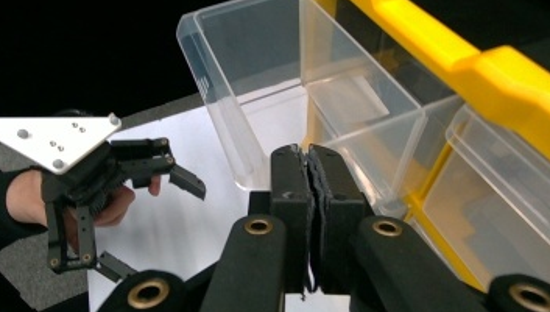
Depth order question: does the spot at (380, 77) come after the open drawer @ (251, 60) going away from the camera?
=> no
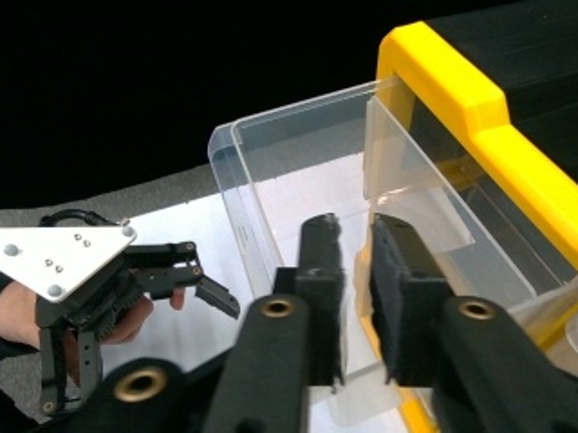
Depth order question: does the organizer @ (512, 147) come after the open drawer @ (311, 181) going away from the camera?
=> no
